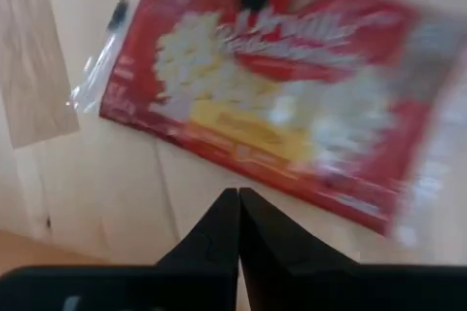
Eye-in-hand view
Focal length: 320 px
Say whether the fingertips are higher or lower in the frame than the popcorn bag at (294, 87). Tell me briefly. The fingertips are lower in the frame.
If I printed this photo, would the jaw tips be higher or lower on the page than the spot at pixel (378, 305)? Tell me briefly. In the photo, the jaw tips appear higher than the spot at pixel (378, 305).
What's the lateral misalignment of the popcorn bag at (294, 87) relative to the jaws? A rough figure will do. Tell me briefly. Just about 4cm right.
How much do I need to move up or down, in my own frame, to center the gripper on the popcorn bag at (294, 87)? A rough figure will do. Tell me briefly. Looks like 3cm up.
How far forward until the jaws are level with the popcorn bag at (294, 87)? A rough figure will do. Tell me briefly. Looks like 7cm.
